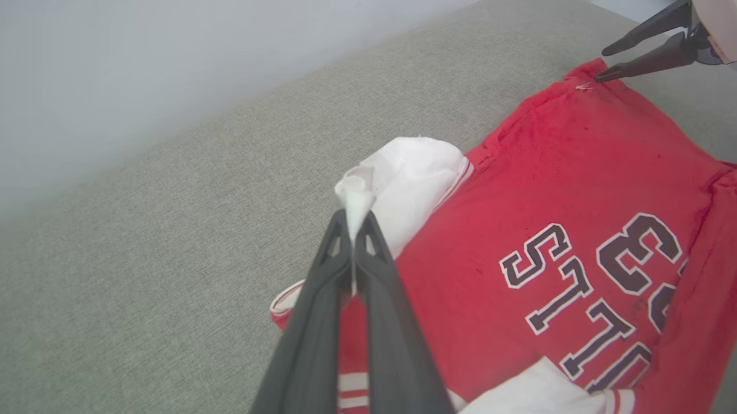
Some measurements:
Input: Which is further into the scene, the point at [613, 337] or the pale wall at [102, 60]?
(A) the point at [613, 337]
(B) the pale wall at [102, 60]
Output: B
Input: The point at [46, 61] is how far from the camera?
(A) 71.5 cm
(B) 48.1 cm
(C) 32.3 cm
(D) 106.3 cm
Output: C
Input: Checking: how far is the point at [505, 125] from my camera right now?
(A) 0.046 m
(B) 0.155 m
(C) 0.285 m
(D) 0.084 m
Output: C
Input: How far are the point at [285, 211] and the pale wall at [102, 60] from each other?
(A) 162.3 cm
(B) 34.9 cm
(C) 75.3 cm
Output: B
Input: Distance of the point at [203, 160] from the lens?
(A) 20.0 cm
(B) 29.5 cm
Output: B
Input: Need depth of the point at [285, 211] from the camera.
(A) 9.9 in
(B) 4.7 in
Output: A
